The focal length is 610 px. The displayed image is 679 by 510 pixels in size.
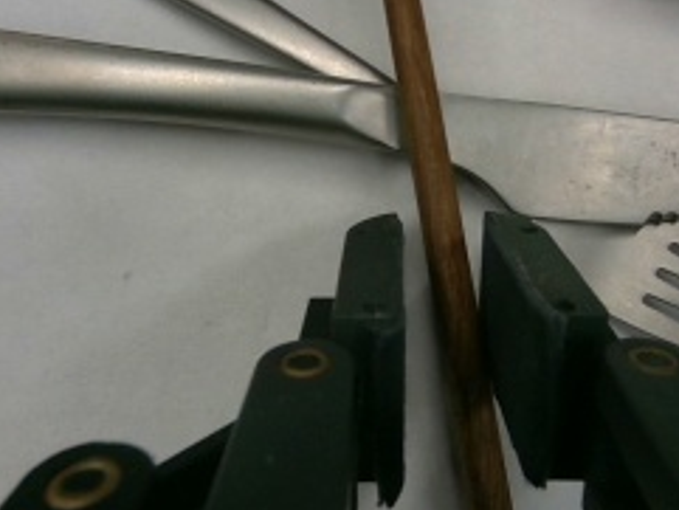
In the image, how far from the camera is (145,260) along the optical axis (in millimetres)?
111

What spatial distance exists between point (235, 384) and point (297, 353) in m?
0.042

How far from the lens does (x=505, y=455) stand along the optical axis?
105 millimetres

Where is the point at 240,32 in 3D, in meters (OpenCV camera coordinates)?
(-0.018, -0.042, 0.114)

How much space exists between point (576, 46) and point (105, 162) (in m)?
0.095

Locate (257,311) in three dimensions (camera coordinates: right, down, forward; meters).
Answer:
(-0.014, 0.010, 0.111)

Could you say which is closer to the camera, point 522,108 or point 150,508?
point 150,508

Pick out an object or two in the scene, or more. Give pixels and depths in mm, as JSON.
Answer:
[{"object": "chopstick", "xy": [429, 97], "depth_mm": 100}]

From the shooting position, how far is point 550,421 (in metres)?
0.071

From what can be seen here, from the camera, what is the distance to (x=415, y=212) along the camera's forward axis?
0.115 meters

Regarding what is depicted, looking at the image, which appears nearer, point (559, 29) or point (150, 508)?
point (150, 508)

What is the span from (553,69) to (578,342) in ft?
0.239

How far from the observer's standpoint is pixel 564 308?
0.070m

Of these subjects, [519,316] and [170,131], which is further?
[170,131]

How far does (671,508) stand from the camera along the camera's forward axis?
0.051 meters

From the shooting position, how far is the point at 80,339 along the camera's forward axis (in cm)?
10.9

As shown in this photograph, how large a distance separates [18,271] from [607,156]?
0.107 metres

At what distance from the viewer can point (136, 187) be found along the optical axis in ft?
0.371
